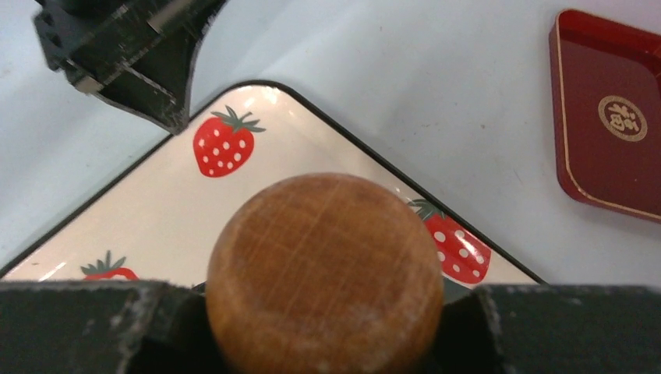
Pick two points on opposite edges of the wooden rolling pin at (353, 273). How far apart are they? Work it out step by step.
True size ≈ 4.7 cm
Edges: (208, 273), (440, 273)
Size in pixels = 440 - 208 = 232 px
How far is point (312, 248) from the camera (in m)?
0.066
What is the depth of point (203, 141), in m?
0.266
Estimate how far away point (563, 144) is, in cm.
30.7
